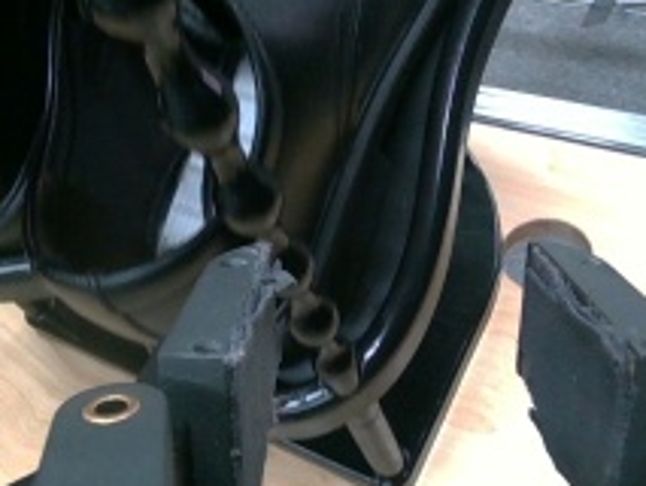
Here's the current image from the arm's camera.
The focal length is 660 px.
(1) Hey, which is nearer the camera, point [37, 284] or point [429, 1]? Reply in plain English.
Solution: The closer one is point [429, 1].
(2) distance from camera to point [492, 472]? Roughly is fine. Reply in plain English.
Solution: It's about 30 cm away.
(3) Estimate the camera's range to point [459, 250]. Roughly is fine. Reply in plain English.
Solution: It's 37 cm away.
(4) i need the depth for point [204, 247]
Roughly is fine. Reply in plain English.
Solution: Approximately 17 cm.
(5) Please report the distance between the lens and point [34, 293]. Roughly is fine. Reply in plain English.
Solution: Its depth is about 31 cm.
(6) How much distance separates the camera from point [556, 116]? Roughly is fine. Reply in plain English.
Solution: 129 cm, roughly.
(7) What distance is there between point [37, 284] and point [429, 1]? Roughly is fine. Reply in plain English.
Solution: Looks like 21 cm.
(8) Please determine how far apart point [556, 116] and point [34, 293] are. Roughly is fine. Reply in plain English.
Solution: My estimate is 118 cm.
